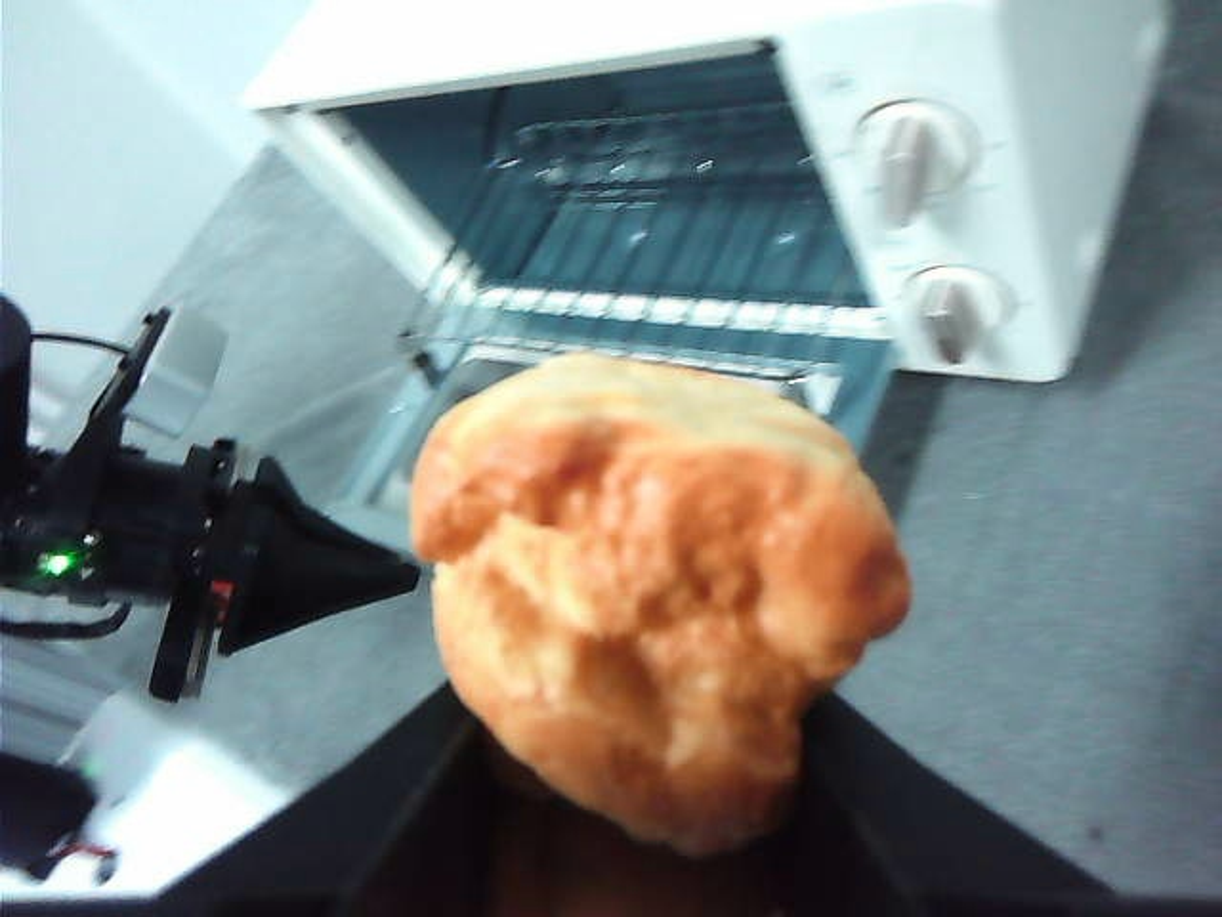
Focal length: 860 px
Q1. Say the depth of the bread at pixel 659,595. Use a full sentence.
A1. In this image, the depth of the bread at pixel 659,595 is roughly 7.8 cm.

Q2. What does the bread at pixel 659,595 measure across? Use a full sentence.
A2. From the image, the width of the bread at pixel 659,595 is estimated at 4.7 cm.

